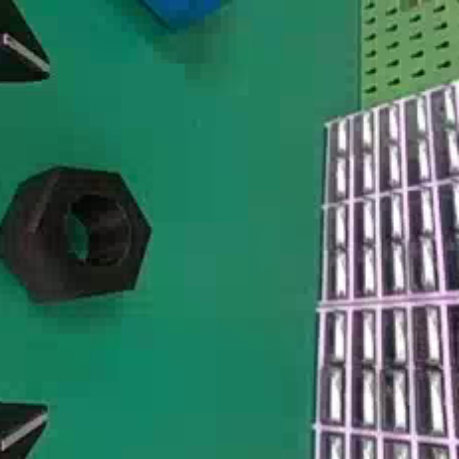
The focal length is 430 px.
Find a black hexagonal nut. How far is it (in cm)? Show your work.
Position in the image: (88, 193)
Edge pixels: (71, 167), (71, 299)
Span in pixels = 299 - 167 = 132 px
Real span ~ 8.5 cm
Distance from the camera = focal length * real span / span in pixels = 430 * 8.5 / 132 = 27.7 cm
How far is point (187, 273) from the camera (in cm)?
42.8
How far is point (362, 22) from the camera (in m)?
1.01
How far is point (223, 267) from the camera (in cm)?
47.7
